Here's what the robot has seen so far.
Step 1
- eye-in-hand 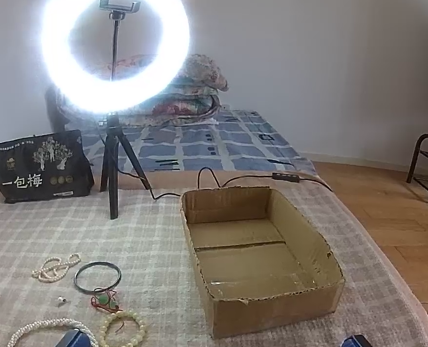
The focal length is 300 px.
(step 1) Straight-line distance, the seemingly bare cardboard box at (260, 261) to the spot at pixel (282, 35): 160 centimeters.
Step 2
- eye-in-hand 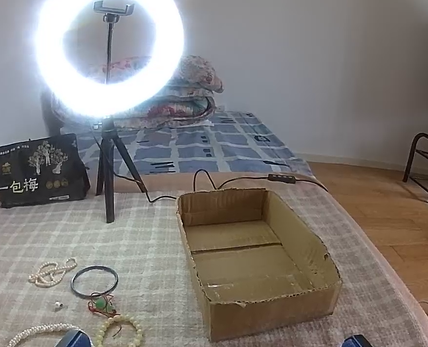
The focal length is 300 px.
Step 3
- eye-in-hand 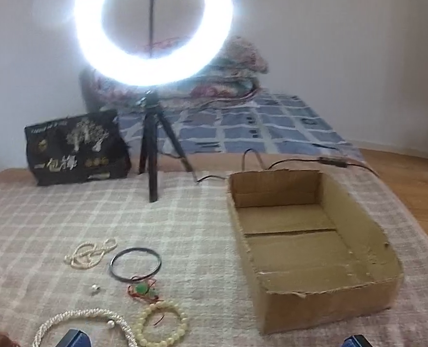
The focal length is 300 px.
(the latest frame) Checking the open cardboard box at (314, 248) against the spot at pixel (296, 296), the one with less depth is the spot at pixel (296, 296).
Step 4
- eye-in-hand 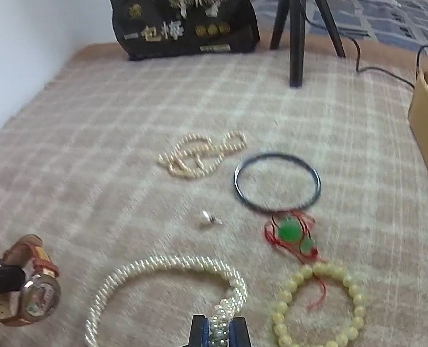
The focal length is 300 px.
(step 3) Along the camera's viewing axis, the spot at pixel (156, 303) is 31 centimeters out.
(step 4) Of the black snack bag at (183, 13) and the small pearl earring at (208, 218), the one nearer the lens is the small pearl earring.
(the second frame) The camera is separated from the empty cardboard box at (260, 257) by 44 centimeters.
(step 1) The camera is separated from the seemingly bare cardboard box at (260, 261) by 43 centimeters.
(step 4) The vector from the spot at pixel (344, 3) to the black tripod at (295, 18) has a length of 64 centimeters.
